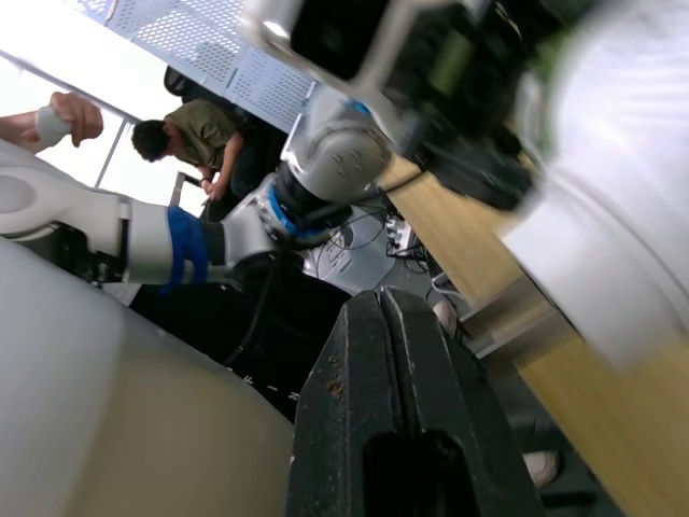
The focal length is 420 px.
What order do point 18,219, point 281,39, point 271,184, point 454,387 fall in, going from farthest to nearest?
1. point 271,184
2. point 18,219
3. point 281,39
4. point 454,387

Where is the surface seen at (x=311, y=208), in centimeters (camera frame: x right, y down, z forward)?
(-2.6, -3.8, 32.6)

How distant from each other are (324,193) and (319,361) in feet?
0.779

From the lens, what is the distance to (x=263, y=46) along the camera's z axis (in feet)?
0.510

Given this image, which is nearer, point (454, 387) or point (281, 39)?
point (454, 387)

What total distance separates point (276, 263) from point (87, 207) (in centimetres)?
14.3

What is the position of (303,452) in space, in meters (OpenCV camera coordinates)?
(-0.006, 0.029, 0.063)

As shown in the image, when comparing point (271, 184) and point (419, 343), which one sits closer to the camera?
point (419, 343)

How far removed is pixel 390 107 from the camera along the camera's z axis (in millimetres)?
159

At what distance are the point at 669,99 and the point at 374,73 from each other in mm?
89

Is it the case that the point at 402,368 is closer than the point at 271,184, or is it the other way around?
the point at 402,368

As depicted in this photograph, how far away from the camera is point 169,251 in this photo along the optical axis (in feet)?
1.067

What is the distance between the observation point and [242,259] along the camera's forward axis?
1.140 ft

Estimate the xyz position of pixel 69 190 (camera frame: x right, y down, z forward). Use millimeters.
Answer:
(-197, -48, 295)

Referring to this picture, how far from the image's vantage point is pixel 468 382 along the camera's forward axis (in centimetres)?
6.7

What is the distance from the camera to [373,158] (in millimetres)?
282

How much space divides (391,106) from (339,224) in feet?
0.637

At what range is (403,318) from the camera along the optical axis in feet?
0.251

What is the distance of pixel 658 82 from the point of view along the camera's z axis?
10.4 cm

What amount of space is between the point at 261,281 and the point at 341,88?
0.218 m

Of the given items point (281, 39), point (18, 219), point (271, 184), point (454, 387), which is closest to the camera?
point (454, 387)

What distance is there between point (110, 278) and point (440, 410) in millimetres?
316

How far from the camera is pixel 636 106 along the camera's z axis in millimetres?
104
